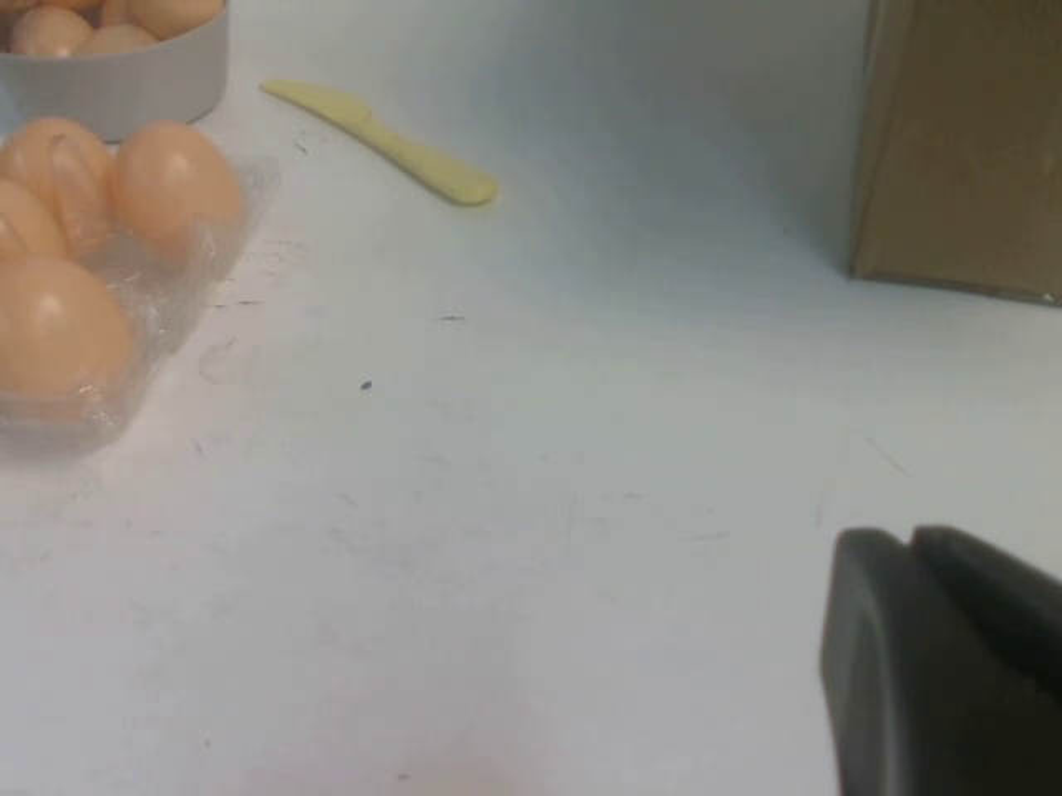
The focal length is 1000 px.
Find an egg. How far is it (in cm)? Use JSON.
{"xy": [175, 181], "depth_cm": 37.3}
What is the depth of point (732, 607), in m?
0.261
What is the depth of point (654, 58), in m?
0.504
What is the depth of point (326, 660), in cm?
25.7
